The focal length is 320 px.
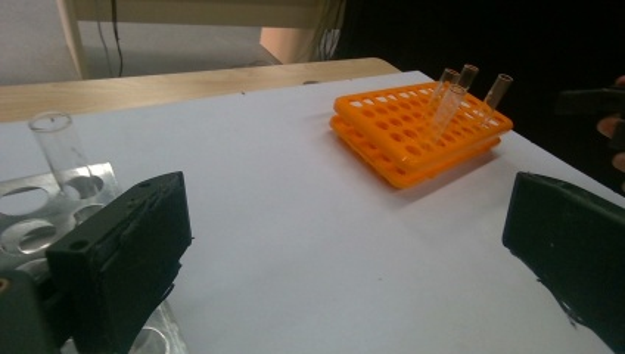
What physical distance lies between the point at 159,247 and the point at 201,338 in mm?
147

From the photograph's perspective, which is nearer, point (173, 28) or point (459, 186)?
point (459, 186)

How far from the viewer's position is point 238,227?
258 millimetres

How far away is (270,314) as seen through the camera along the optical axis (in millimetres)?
212

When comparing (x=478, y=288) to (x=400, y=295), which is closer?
(x=400, y=295)

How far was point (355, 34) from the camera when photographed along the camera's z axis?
1440 millimetres

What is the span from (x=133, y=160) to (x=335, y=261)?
0.198 metres

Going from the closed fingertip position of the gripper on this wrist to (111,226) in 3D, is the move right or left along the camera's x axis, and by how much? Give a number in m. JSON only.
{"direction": "left", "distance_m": 0.048}

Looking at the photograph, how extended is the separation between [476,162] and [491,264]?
175 mm

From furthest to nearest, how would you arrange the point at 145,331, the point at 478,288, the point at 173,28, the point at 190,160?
the point at 173,28
the point at 190,160
the point at 478,288
the point at 145,331

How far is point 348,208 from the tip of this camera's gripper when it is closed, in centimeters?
19.7

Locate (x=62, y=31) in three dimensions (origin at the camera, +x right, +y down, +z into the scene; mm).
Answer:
(-1409, -821, 1792)

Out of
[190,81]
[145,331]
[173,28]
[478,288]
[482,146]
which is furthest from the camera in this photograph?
[173,28]

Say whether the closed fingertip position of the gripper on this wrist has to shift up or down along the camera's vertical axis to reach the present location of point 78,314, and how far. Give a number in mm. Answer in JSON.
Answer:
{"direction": "down", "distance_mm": 23}

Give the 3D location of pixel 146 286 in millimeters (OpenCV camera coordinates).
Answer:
(-36, 24, 69)

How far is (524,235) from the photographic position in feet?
0.282

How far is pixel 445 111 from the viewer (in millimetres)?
295

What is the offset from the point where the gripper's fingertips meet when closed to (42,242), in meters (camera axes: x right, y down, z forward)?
(-0.127, 0.027, 0.026)

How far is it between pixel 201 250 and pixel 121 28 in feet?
7.443

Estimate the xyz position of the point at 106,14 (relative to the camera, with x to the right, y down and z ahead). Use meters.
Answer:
(-0.794, -0.631, 1.228)

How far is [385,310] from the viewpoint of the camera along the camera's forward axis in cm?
23.5

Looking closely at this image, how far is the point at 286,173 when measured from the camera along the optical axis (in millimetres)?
322

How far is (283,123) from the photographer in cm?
38.5

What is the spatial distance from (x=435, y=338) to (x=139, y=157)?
0.285 metres

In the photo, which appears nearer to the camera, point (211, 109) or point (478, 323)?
point (478, 323)

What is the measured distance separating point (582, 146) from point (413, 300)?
0.982 meters

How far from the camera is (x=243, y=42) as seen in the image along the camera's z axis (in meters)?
2.260
